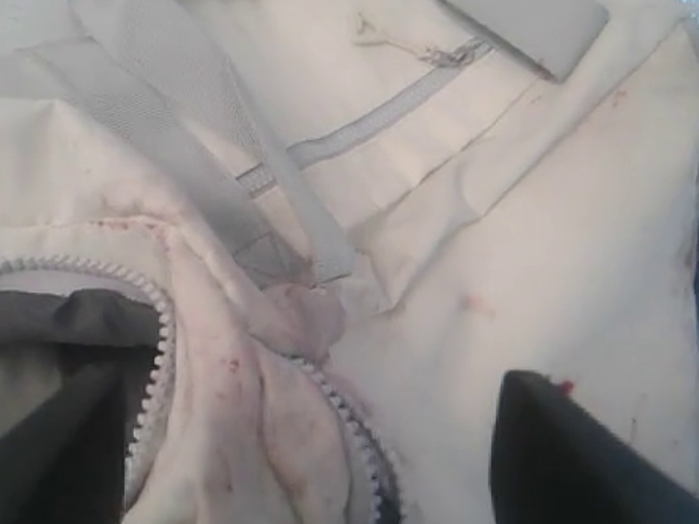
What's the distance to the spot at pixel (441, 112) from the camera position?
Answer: 37.3 cm
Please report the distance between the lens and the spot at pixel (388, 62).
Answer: 38.1 cm
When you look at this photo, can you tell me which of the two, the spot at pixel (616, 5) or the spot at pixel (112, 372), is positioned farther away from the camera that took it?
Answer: The spot at pixel (616, 5)
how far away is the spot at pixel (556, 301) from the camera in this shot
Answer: 34.6 cm
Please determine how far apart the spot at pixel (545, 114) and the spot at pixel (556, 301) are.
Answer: 9.0 cm
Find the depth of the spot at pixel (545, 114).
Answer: 36.8 cm
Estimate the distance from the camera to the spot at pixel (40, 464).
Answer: 8.4 cm
